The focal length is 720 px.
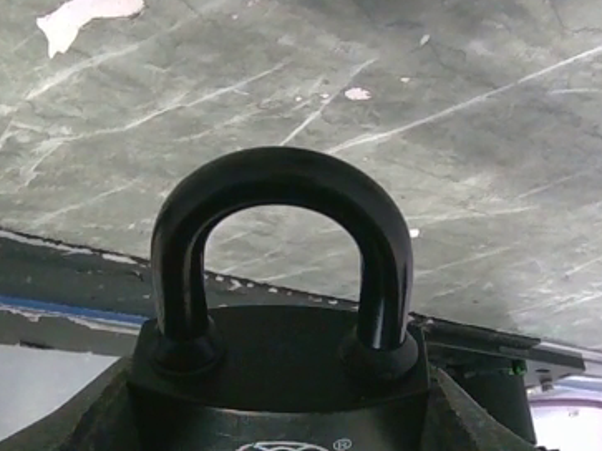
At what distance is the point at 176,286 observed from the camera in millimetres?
114

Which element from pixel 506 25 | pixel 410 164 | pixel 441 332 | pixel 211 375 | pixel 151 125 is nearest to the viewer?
pixel 211 375

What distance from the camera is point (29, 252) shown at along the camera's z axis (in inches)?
11.78

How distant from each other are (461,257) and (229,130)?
159mm

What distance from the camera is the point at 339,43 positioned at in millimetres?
207

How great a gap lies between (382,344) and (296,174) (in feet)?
0.12

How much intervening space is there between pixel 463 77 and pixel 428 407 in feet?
0.43

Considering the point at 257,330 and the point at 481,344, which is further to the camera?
the point at 481,344

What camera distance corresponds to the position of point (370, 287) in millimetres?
115

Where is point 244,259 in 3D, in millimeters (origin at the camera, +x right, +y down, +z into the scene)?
(-25, 16, 328)

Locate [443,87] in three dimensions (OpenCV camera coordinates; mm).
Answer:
(45, -43, 229)

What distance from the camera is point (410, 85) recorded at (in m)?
0.23

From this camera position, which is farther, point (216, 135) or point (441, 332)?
point (441, 332)

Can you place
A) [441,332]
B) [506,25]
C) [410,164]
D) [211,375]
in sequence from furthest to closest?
[441,332], [410,164], [506,25], [211,375]

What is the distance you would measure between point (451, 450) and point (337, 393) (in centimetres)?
2.2

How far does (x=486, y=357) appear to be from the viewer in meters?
0.48

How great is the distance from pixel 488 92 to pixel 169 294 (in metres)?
0.15

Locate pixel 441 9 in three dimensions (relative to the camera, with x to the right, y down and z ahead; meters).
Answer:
(0.038, -0.058, 0.198)

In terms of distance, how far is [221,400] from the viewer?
0.381 ft

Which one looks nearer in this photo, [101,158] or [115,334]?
[101,158]

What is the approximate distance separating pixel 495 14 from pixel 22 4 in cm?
12.4

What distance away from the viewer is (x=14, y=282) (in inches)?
12.76

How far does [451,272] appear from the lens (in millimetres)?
367
